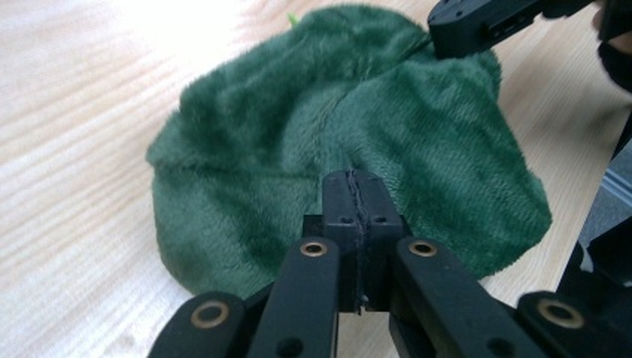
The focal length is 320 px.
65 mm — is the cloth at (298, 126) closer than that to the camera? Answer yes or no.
no
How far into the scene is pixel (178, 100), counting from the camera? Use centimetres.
about 18.5 cm
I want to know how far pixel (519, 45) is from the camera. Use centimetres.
about 26.5 cm
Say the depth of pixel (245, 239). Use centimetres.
about 9.6 cm
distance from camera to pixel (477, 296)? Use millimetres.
about 56 mm
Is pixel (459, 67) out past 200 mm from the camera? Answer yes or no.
no
